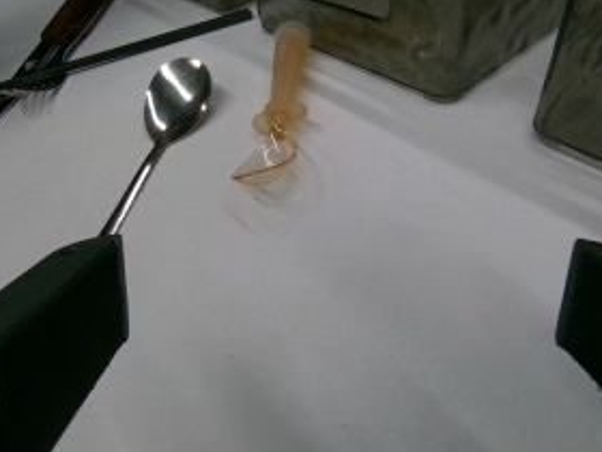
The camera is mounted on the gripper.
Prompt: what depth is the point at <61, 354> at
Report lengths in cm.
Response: Close to 6.8 centimeters.

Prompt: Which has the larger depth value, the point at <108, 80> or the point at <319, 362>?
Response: Looks like the point at <108, 80>.

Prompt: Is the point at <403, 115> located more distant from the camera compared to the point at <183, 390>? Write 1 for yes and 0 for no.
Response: 1

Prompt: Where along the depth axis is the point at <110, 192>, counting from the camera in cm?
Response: That's 21.2 centimeters.

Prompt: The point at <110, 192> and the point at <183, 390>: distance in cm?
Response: Roughly 10.8 centimeters.

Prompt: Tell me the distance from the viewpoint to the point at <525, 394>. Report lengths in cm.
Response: Looks like 12.8 centimeters.

